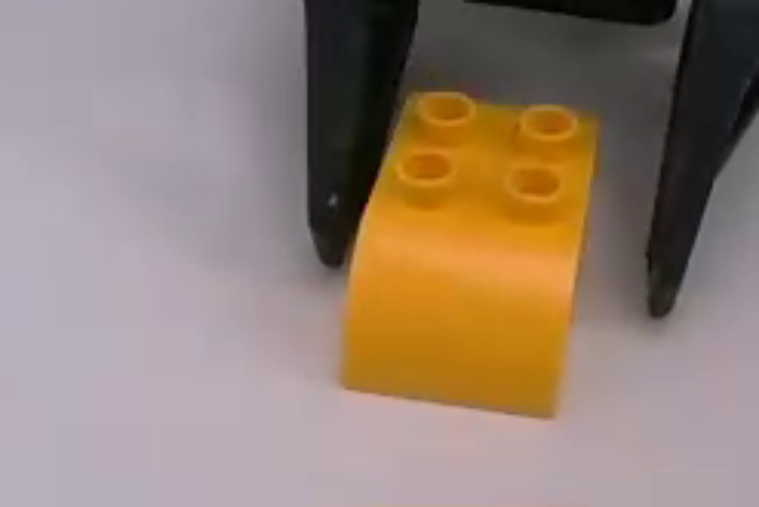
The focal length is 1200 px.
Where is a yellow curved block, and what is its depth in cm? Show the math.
Location: (474, 222)
Edges: (358, 234), (574, 265)
Span in pixels = √((574 - 358)² + (265 - 234)²) = 218 px
Physical span ≈ 3.1 cm
Depth = focal length × physical span / span in pixels = 1200 × 3.1 / 218 = 17.1 cm
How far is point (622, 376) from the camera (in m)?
0.184
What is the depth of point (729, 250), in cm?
20.7
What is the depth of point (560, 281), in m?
0.170
